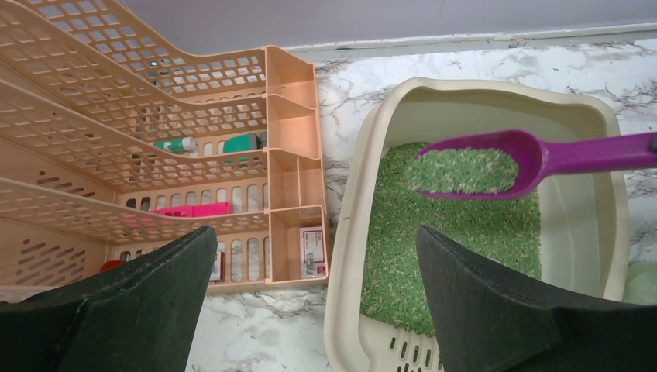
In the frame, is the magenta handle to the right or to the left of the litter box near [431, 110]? right
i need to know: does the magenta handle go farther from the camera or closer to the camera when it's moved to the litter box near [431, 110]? farther
